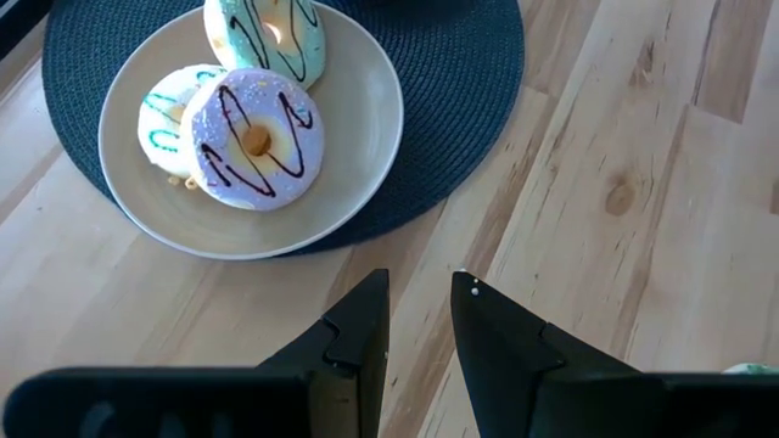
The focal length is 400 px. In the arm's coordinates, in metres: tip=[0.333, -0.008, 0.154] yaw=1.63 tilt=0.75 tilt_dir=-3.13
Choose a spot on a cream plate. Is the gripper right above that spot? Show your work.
Cream plate: pixel (359, 146)
Going straight down, the gripper lands at: (399, 345)
Gap right in the image ≈ -0.028 m
Gap up in the image ≈ 0.132 m
Image right, in the arm's axes = (cos(yaw), sin(yaw)) = (cos(1.63), sin(1.63)) = (-0.059, 0.998)
Image up, in the arm's axes = (-sin(yaw), cos(yaw)) = (-0.998, -0.059)
Move = gap right × image right + gap up × image up = -0.028 × (-0.059, 0.998) + 0.132 × (-0.998, -0.059) = (-0.130, -0.036) m
Goal = tip + move = (0.333, -0.008) + (-0.130, -0.036) = (0.203, -0.044) m
Length of the move = √((-0.130)² + (-0.036)²) = 0.135 m
Lined up (within 0.02 m)? 0.135 ≥ 0.02, so no
